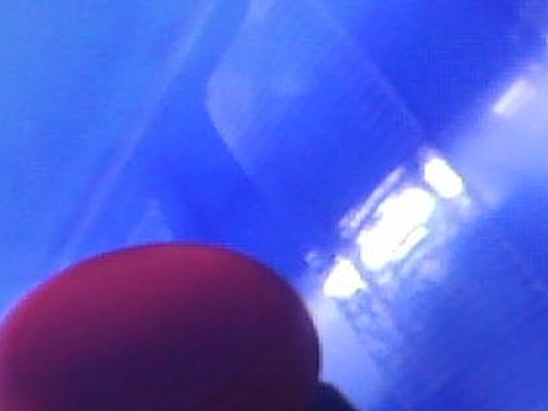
Operator: Estimate the camera's range to the red button at (151, 368). No need to be exact.
Robot: 0.09 m.
Operator: Estimate the camera's range to the spot at (400, 316). No need to be exact.
Robot: 0.14 m.
Operator: Estimate the camera's range to the spot at (55, 229). No need to be exact.
Robot: 0.19 m.
Operator: Estimate the camera's range to the spot at (12, 210). No need to be exact.
Robot: 0.17 m.
